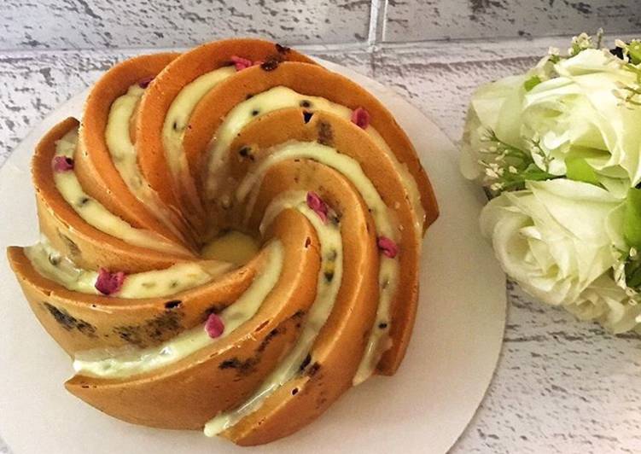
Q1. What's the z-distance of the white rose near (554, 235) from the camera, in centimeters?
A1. I'd estimate 72.1 cm.

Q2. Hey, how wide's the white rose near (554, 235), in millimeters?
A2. I'd put it at 77 mm.

